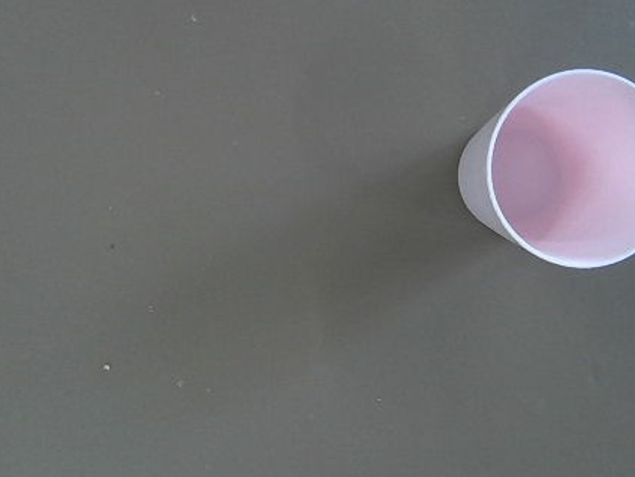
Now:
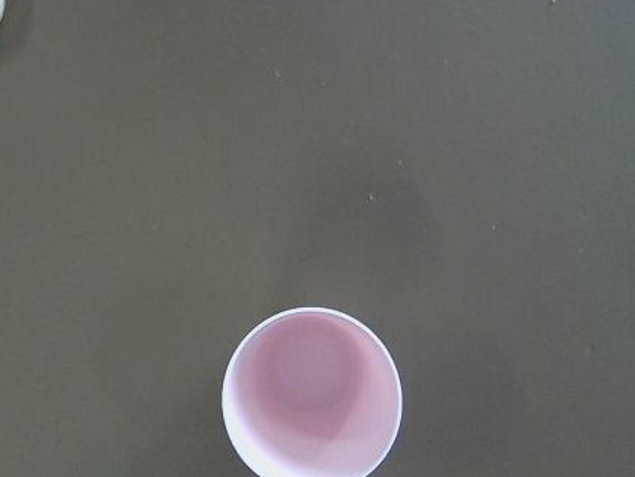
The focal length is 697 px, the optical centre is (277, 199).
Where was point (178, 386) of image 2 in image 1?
[375, 152]
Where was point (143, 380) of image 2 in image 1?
[339, 134]
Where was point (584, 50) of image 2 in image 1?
out of view
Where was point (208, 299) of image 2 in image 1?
[432, 72]
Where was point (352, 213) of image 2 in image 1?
[609, 29]
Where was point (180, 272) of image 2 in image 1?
[411, 35]
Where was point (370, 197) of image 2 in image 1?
[633, 18]
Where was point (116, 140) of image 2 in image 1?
out of view
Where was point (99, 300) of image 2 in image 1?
[318, 38]
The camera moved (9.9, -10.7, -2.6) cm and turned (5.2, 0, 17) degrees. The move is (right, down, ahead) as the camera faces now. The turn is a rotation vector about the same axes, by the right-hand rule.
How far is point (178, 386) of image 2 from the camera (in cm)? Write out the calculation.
In image 1: (375, 152)
Lens distortion: small
With the camera's turn undone = (375, 152) rotated by (-5.2, 0, -17) degrees = (366, 188)
Disparity in y = 188 - 386 = -198 px
Pixels from centre = 188 - 199 = -11 px
Depth = (focal length * move down - pixels from centre * move ahead) / disparity = (697 * (-10.7) - (-11) * (-2.6)) / (-198) = (-7457.9 - 28.6) / (-198) = -7486.5 / (-198) = 37.8 cm
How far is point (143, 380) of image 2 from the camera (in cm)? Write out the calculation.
In image 1: (339, 134)
Lens distortion: small
With the camera's turn undone = (339, 134) rotated by (-5.2, 0, -17) degrees = (326, 181)
Disparity in y = 181 - 380 = -199 px
Pixels from centre = 181 - 199 = -18 px
Depth = (focal length * move down - pixels from centre * move ahead) / disparity = (697 * (-10.7) - (-18) * (-2.6)) / (-199) = (-7457.9 - 46.8) / (-199) = -7504.7 / (-199) = 37.7 cm
